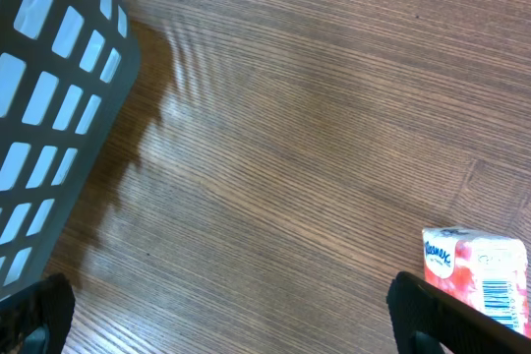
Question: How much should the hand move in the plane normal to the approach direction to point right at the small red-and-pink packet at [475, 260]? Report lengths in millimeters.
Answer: Right: 125 mm, down: 37 mm

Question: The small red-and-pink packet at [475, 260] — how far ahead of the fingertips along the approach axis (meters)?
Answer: 0.057 m

